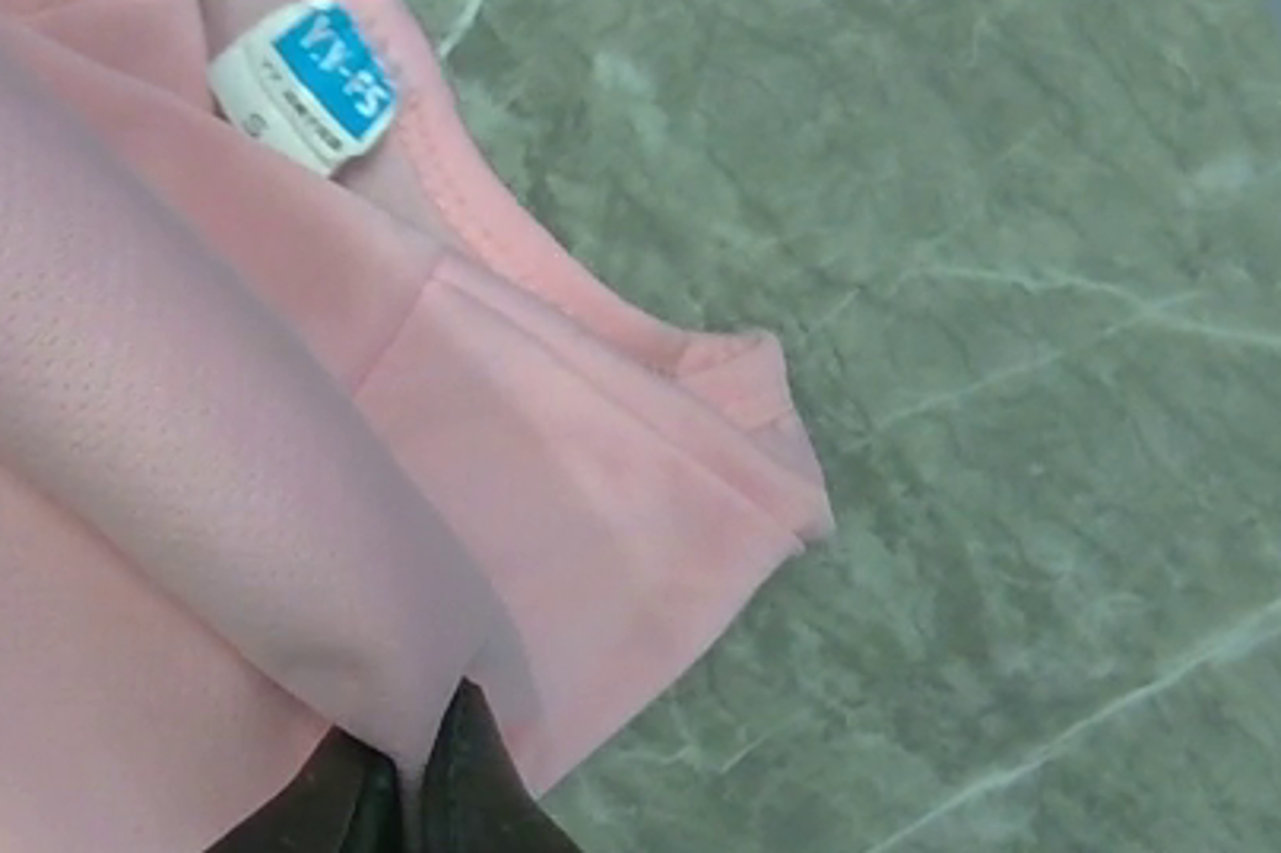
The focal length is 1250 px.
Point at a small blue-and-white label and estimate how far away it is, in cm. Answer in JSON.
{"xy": [309, 77], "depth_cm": 18.9}
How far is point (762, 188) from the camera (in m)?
0.231
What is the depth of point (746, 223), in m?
0.231
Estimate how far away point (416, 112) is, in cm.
20.4
